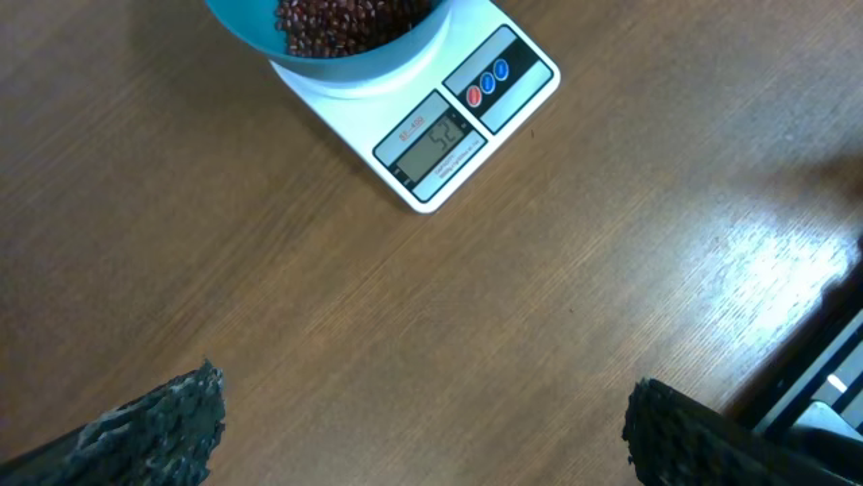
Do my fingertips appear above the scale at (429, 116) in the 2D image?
no
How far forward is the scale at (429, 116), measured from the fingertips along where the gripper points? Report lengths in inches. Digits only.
10
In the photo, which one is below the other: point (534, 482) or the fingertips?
point (534, 482)
